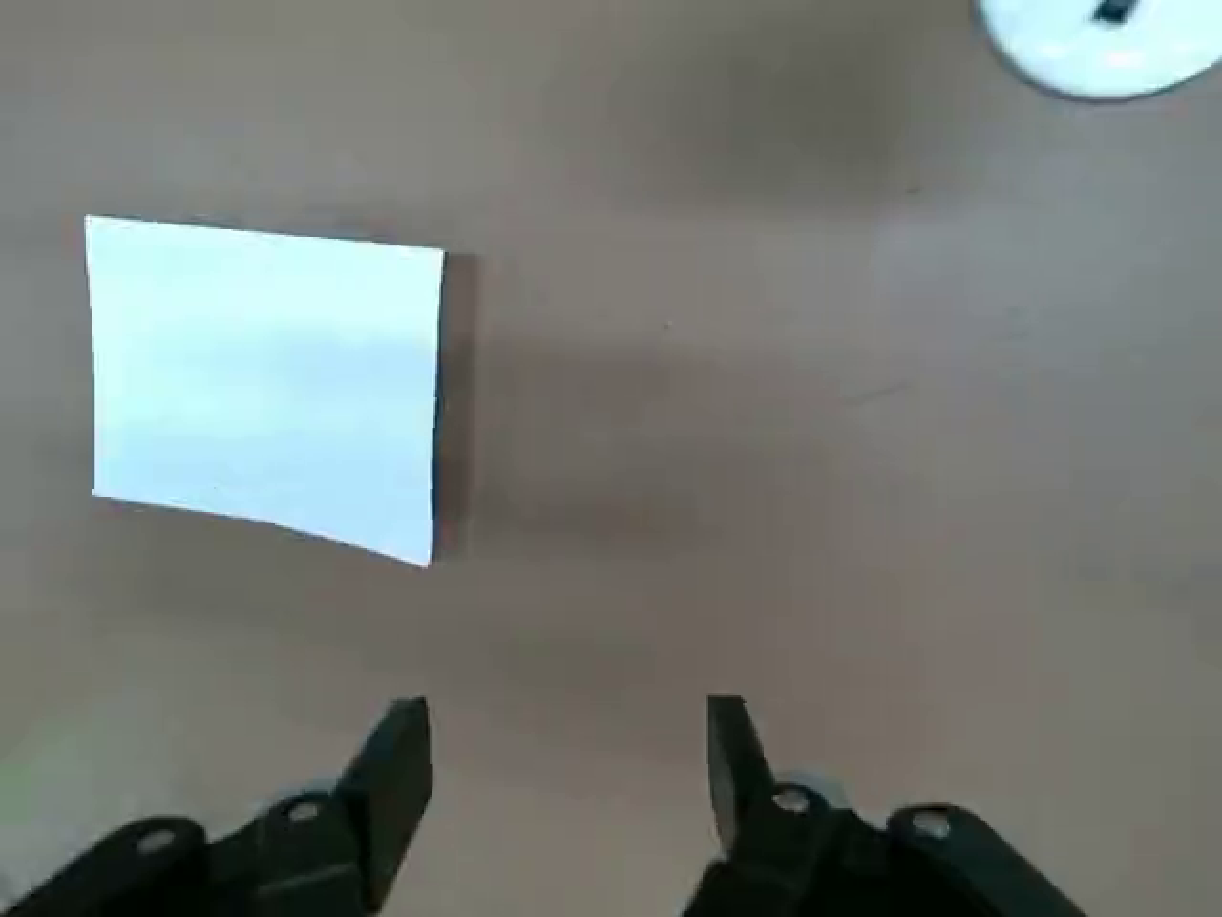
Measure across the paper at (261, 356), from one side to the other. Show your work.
Physical size: about 20.5 cm
Opposite edges: (246, 519), (273, 235)
Apparent size = sqrt((273 - 246)^2 + (519 - 235)^2) = 285 px
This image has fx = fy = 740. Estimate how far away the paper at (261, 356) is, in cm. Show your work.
Depth = focal length * physical size / apparent size = 740 * 20.5 / 285 = 53.2 cm
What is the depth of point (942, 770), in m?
0.445
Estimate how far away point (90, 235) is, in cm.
52.8
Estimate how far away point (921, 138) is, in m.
0.384
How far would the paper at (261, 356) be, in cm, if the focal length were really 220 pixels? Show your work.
Depth = focal length * physical size / apparent size = 220 * 20.5 / 285 = 15.8 cm
